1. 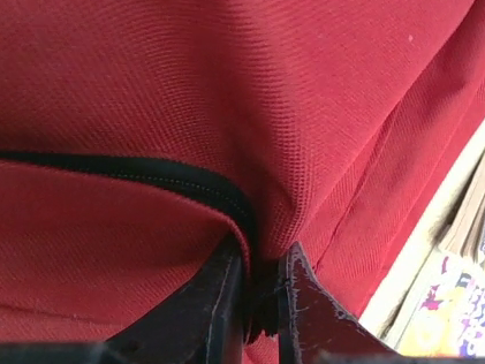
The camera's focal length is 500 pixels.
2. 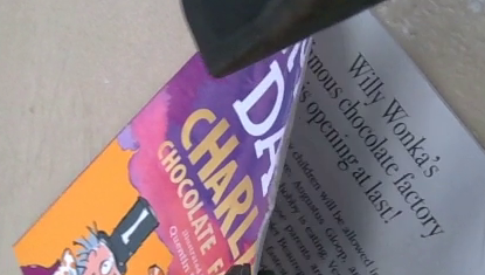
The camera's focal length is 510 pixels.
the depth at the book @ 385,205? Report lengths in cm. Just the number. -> 16.6
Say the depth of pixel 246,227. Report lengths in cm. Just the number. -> 18.4
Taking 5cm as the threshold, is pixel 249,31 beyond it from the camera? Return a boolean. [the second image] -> true
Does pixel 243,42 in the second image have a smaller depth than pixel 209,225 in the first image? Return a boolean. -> true
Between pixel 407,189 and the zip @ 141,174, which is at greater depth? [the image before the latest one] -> pixel 407,189
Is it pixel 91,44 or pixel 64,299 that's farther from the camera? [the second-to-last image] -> pixel 64,299
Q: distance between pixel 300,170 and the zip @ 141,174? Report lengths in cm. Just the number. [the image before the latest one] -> 4.3
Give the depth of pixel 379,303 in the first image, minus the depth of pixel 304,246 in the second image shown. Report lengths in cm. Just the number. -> 26.5
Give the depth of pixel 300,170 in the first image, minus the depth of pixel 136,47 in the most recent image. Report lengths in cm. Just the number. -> -9.5
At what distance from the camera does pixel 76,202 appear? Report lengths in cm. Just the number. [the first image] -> 13.2
